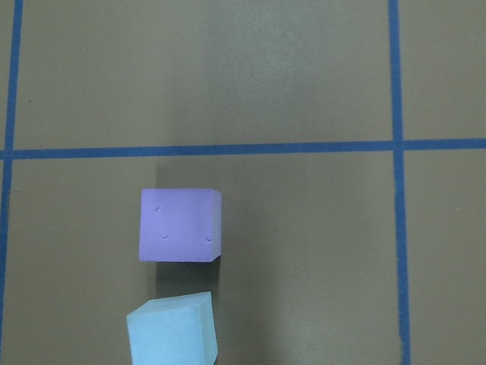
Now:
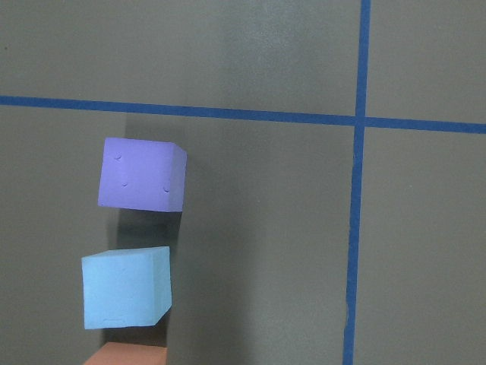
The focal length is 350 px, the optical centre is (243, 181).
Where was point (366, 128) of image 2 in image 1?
[405, 151]
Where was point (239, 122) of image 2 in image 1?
[272, 157]
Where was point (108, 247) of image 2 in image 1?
[148, 297]
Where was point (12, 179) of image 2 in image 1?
[47, 232]
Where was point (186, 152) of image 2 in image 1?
[220, 192]
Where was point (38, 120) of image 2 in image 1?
[68, 170]
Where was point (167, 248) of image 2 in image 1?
[209, 294]
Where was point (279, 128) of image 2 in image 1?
[315, 160]
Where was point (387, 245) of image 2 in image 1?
[439, 274]
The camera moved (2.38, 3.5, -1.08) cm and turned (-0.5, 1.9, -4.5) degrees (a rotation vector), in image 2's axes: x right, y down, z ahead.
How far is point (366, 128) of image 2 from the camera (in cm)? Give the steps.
In image 1: (405, 151)
Lens distortion: small
Without the rotation = (405, 151) rotated by (0.5, -1.9, 4.5) degrees = (393, 161)
Disparity in y = 161 − 128 = 33 px
Pixels from centre = 161 − 181 = -20 px
Depth = (focal length × move down − pixels from centre × move ahead) ÷ disparity = (350 × 3.5 − (-20) × (-1.08)) ÷ 33 = (1225 − 21.6) ÷ 33 = 1203.4 ÷ 33 = 36.5 cm
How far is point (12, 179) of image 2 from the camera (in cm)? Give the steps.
In image 1: (47, 232)
Lens distortion: small
Without the rotation = (47, 232) rotated by (0.5, -1.9, 4.5) degrees = (28, 214)
Disparity in y = 214 − 179 = 35 px
Pixels from centre = 214 − 181 = 33 px
Depth = (focal length × move down − pixels from centre × move ahead) ÷ disparity = (350 × 3.5 − 33 × (-1.08)) ÷ 35 = (1225 − (-35.64)) ÷ 35 = 1260.64 ÷ 35 = 36.0 cm
